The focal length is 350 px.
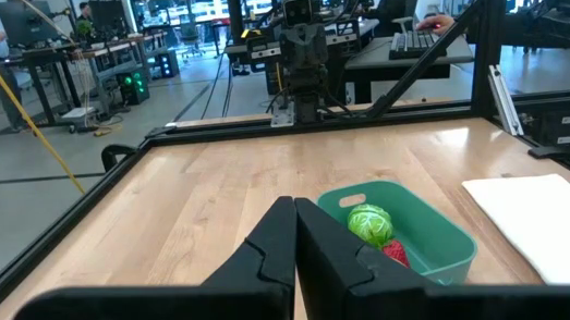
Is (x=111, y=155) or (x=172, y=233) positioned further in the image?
(x=111, y=155)

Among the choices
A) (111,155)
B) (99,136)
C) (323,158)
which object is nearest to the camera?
(323,158)

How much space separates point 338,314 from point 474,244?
286mm

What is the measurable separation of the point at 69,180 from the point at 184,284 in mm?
2913

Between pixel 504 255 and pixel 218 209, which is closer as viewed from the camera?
pixel 504 255

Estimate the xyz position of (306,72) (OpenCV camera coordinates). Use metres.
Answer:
(0.044, -0.181, 0.728)

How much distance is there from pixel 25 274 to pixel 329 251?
48.9 centimetres

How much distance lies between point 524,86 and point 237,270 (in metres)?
3.902

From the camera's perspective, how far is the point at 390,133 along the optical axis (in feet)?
2.369

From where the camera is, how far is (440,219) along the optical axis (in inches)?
13.84

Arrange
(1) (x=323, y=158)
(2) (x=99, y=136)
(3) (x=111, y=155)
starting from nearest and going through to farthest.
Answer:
1. (1) (x=323, y=158)
2. (3) (x=111, y=155)
3. (2) (x=99, y=136)

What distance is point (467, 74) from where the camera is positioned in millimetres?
1043

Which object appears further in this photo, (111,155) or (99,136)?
(99,136)

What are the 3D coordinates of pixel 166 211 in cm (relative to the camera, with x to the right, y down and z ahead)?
(-18.1, 7.9, 52.7)

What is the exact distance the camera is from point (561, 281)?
324 mm

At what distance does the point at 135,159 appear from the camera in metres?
0.722

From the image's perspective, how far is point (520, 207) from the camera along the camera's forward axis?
17.17 inches

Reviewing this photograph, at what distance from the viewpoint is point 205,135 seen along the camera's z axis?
798mm

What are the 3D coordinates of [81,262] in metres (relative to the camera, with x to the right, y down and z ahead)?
(-0.257, 0.130, 0.429)

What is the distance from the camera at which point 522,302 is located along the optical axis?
0.038m

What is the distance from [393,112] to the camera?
0.801 meters

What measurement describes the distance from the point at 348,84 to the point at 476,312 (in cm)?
118.9
